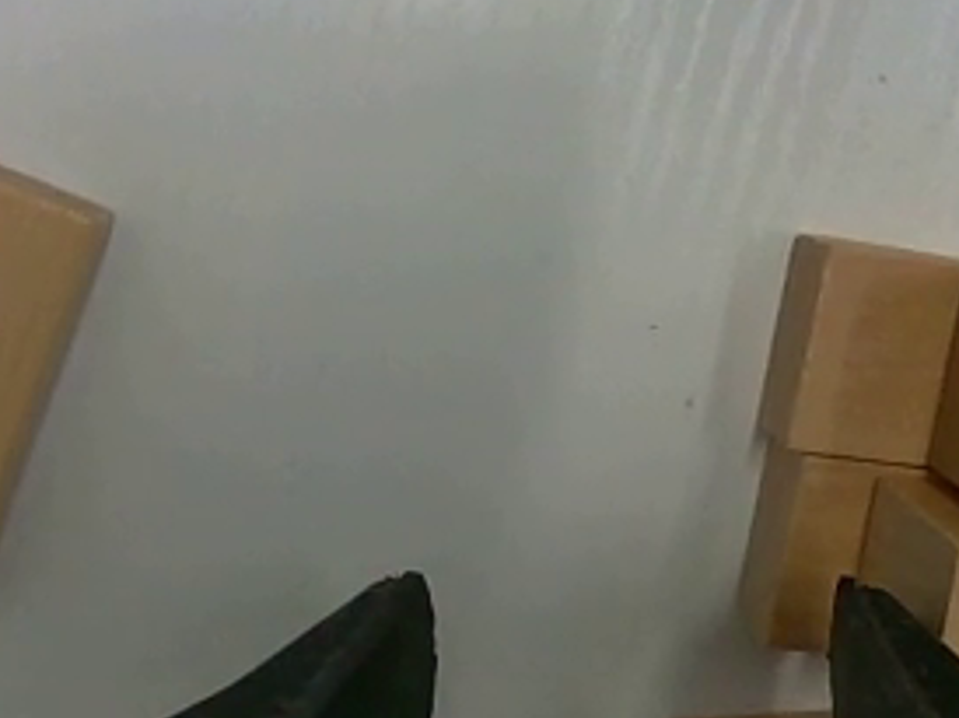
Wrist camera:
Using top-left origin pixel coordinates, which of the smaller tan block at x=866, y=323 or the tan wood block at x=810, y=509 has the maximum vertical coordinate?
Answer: the tan wood block
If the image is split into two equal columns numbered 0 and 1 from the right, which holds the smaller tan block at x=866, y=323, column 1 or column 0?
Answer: column 0
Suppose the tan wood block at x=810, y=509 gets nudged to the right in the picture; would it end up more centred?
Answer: no
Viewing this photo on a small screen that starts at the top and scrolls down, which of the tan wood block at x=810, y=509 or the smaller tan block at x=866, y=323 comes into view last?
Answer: the tan wood block
